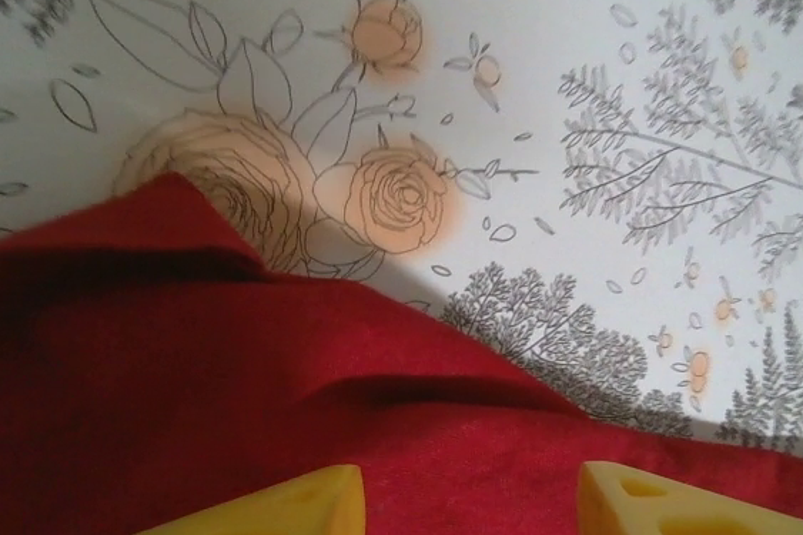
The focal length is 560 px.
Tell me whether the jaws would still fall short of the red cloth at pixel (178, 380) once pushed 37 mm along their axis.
Nope
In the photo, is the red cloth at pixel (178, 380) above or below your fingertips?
Above
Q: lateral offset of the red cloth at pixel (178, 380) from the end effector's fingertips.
55 mm to the left
